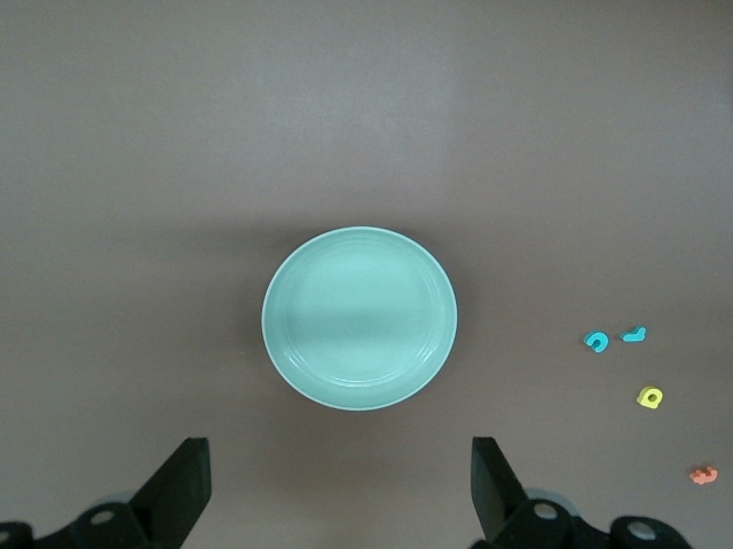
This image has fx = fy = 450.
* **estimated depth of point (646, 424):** 54.1 centimetres
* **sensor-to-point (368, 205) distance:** 44.8 centimetres
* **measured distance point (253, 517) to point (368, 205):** 39.6 centimetres
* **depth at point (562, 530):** 9.8 centimetres
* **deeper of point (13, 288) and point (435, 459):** point (435, 459)
